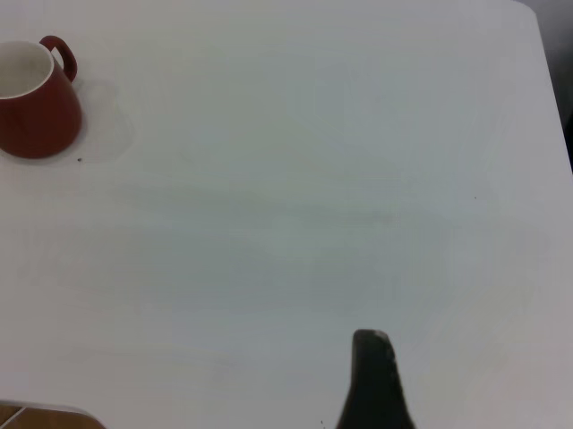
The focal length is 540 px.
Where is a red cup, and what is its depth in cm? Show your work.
Location: (40, 112)
Opposite edges: (40, 41), (40, 157)
Apparent size = 157 − 41 = 116 px
Physical size ≈ 11.2 cm
Depth = focal length × physical size / apparent size = 540 × 11.2 / 116 = 52.1 cm
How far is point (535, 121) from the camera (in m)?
0.608
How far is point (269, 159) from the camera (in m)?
0.573
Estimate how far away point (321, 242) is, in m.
0.525
